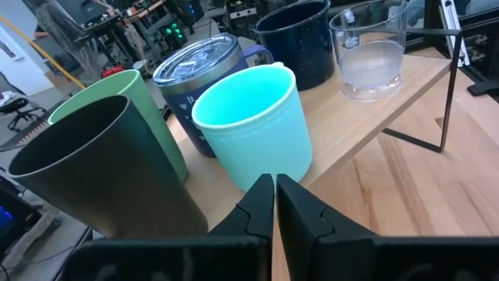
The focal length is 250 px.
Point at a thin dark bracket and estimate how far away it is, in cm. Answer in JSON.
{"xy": [439, 147], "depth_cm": 37.4}
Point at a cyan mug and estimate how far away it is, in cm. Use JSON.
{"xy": [245, 126], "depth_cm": 17.1}
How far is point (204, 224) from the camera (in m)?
0.222
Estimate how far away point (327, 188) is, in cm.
39.2
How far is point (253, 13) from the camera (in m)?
0.451
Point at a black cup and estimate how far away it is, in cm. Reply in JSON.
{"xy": [291, 30], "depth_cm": 29.4}
